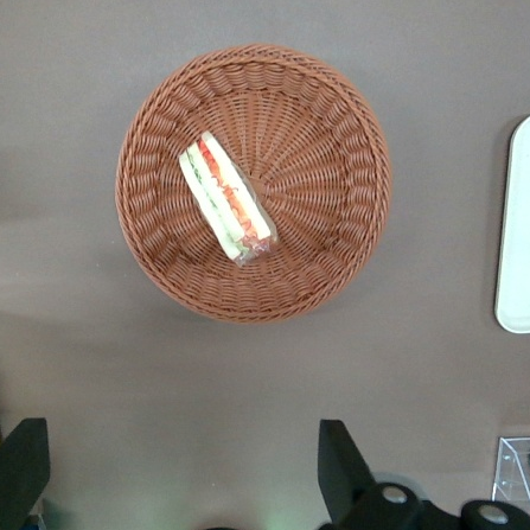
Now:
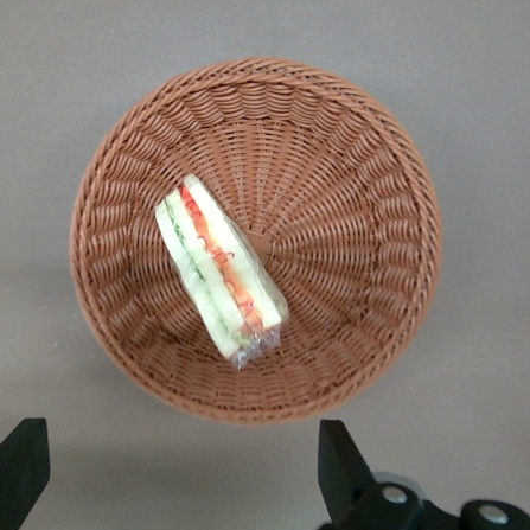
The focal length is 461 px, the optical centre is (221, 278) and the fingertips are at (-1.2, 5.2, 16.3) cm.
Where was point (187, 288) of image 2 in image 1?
[204, 214]
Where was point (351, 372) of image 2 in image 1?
[323, 284]
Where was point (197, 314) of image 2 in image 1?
[208, 240]
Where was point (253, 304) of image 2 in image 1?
[251, 223]
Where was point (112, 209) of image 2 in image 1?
[146, 157]
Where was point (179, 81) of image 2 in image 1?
[200, 60]
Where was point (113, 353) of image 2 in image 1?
[145, 267]
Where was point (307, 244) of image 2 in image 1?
[293, 187]
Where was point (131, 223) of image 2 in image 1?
[159, 169]
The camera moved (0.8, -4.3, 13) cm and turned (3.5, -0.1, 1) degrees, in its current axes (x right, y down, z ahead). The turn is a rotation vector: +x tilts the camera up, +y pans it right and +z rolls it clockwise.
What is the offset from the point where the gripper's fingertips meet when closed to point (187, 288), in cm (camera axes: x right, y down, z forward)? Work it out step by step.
Same point in image 1: (204, 214)
Lens distortion: small
Corrected for the turn = (204, 214) rotated by (-3.5, 0.1, -1) degrees = (204, 243)
Disparity in y = 243 - 288 = -45 px
Pixels from centre = 243 - 278 = -35 px
Depth = (focal length × move down - pixels from centre × move ahead) / disparity = (461 × (-4.3) - (-35) × 13) / (-45) = (-1982.3 - (-455)) / (-45) = -1527.3 / (-45) = 33.9 cm
Right of the camera = (x - centre x) × depth / focal length = (187 - 221) × 33.9 / 461 = -2.5 cm
Down from the camera = (y - centre y) × depth / focal length = (288 - 278) × 33.9 / 461 = 0.7 cm
From the fingertips = (right, down, depth) - fingertips = (-2.5, 0.7, 33.9) - (-1.2, 5.2, 16.3) = (-1.3, -4.5, 17.6) cm
Would closing now pinch that exact spot? no
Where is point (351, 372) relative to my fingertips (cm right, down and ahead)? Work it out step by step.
Same point in image 1: (323, 284)
Lens distortion: small
Corrected for the turn = (323, 284) rotated by (-3.5, 0.1, -1) degrees = (324, 310)
Disparity in y = 310 - 372 = -62 px
Pixels from centre = 310 - 278 = 32 px
Depth = (focal length × move down - pixels from centre × move ahead) / disparity = (461 × (-4.3) - 32 × 13) / (-62) = (-1982.3 - 416) / (-62) = -2398.3 / (-62) = 38.7 cm
Right of the camera = (x - centre x) × depth / focal length = (351 - 221) × 38.7 / 461 = 10.9 cm
Down from the camera = (y - centre y) × depth / focal length = (372 - 278) × 38.7 / 461 = 7.9 cm
From the fingertips = (right, down, depth) - fingertips = (10.9, 7.9, 38.7) - (-1.2, 5.2, 16.3) = (12.1, 2.7, 22.4) cm
Would closing now pinch that exact spot? no
